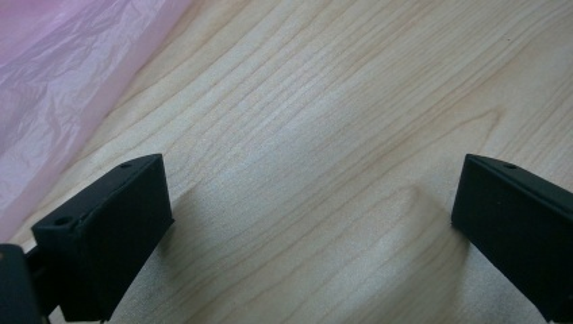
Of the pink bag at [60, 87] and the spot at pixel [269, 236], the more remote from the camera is the pink bag at [60, 87].
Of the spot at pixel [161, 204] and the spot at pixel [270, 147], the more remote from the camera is the spot at pixel [270, 147].
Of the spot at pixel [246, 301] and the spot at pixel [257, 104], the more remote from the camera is the spot at pixel [257, 104].
